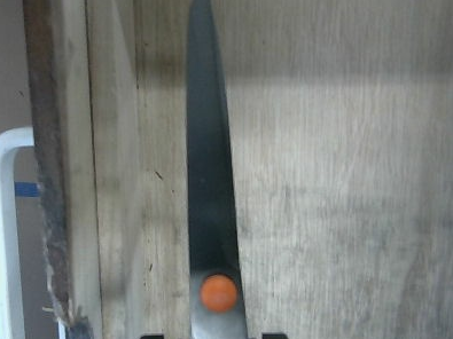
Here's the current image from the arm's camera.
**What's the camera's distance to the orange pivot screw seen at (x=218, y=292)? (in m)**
I'd estimate 0.146 m.

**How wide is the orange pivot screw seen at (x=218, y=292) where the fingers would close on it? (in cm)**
Just about 1.0 cm.

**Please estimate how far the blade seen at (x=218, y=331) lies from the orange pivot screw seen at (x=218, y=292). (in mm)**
11 mm

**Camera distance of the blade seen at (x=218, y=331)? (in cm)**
Depth: 14.8 cm.

